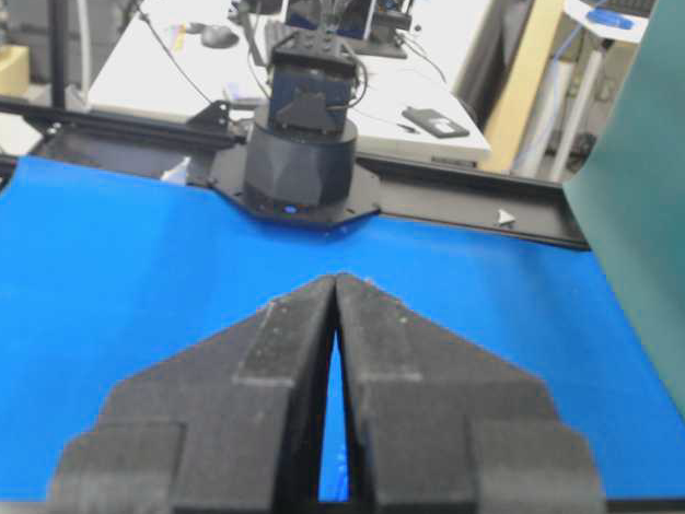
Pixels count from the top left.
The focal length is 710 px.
the point at 424,119 range from camera (cm) ... 121.1
3D distance between the point at 183,68 and the point at 323,103 (cm) ... 58.6
est. distance the point at 46,450 to the point at 635,422 (cm) ... 46.1
viewer distance to the point at 46,450 (cm) ... 46.0
distant one of the point at 635,422, the point at 436,384 ... point at 635,422
the point at 323,103 distance to camera (cm) ... 71.3
more remote of the point at 183,68 and the point at 111,272 ... point at 183,68
